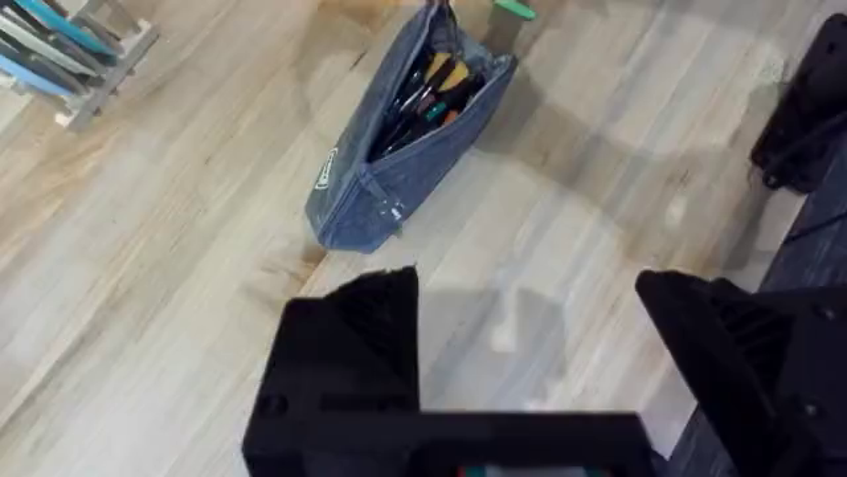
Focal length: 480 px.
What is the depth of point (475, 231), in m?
0.459
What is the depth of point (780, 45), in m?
0.510
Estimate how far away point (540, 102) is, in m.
0.486
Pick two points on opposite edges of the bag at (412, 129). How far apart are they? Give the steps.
Physical size ~ 23.1 cm
Endpoints: (343, 248), (468, 35)
Size in pixels = sqrt((468 - 343)**2 + (248 - 35)**2) = 247 px
